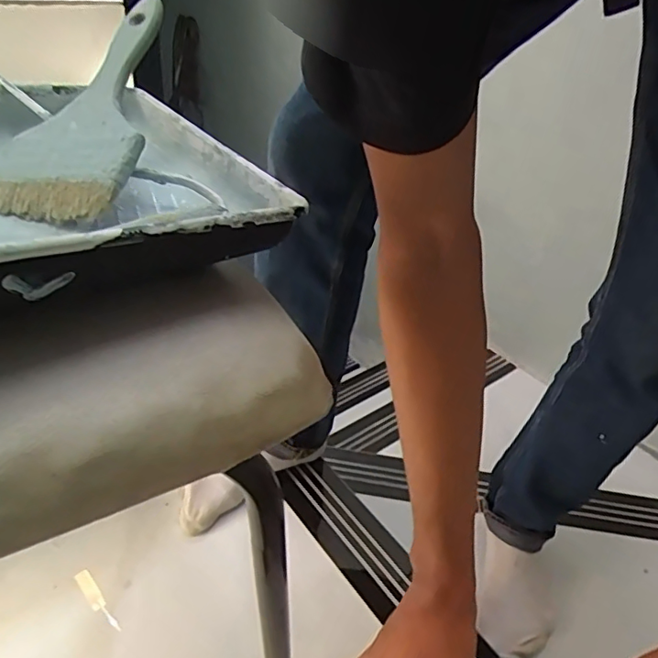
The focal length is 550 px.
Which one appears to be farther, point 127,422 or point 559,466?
point 559,466

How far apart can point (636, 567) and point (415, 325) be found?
791 millimetres

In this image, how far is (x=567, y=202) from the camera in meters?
0.90

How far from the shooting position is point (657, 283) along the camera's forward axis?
54.5 cm

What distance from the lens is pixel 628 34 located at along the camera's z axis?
0.79 meters

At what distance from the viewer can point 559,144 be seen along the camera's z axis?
86.7cm

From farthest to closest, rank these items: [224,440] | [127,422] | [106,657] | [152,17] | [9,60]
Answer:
[9,60] > [106,657] > [152,17] > [224,440] > [127,422]

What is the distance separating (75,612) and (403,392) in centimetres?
51.9

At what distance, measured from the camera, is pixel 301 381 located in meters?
0.31

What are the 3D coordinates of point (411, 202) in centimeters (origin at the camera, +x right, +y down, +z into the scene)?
(5.2, -8.1, 35.6)

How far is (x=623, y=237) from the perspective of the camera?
0.58 meters

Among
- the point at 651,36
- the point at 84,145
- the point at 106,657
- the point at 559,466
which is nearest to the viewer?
the point at 84,145

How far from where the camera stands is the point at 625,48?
80.1cm

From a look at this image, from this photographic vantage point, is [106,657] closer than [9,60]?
Yes

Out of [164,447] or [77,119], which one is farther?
[77,119]

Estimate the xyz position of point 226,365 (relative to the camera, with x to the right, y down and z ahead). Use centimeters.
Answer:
(-5.3, 1.9, 28.5)

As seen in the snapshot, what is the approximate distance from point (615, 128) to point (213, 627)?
90.1 cm

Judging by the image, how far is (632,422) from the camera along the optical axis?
64.3 cm

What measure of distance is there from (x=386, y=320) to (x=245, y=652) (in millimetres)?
500

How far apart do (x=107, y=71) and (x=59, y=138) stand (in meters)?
0.07

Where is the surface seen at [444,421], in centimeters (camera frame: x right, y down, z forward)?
(8.2, 6.6, 39.5)

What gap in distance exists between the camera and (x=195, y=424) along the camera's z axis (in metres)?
0.27

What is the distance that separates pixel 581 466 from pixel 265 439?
545mm
